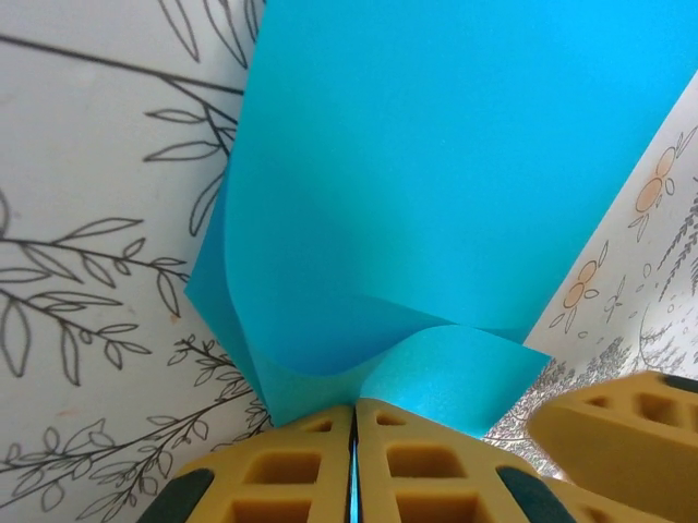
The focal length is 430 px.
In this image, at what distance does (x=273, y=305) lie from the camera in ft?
0.223

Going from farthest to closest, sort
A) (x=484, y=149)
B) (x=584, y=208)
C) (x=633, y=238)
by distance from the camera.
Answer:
(x=633, y=238) > (x=584, y=208) > (x=484, y=149)

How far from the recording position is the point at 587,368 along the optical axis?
0.169m

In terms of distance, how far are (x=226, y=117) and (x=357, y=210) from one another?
0.026 metres

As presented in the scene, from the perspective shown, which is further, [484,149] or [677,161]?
[677,161]

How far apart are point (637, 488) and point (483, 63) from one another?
118 mm

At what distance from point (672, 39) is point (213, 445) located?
129 millimetres

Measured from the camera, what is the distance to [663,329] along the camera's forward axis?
0.204m

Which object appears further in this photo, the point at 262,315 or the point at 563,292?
the point at 563,292

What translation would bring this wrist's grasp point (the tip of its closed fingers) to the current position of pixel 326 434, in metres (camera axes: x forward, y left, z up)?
(-0.019, 0.005, 0.005)

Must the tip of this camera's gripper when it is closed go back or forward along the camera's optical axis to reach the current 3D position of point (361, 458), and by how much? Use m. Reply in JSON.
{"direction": "back", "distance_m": 0.028}

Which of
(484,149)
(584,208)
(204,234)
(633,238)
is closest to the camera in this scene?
(204,234)

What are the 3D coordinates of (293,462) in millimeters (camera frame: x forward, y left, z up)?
(72, 8, -34)

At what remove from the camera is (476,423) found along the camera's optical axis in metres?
0.121

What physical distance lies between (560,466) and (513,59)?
0.113 m

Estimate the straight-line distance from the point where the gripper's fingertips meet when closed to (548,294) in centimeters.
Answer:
6.5

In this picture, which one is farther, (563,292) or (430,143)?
(563,292)

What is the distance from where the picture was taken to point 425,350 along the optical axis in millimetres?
96

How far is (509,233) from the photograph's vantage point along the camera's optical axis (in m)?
0.095

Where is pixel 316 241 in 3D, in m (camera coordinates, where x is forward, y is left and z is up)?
(0.067, 0.004, 0.003)

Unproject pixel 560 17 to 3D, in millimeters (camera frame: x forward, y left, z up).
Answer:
(74, -38, 43)

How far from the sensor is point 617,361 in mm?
186

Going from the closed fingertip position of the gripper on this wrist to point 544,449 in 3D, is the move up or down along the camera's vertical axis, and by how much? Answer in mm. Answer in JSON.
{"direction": "down", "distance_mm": 20}

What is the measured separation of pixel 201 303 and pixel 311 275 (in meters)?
0.018

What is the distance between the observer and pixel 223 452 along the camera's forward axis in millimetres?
69

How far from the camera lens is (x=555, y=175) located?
0.095 metres
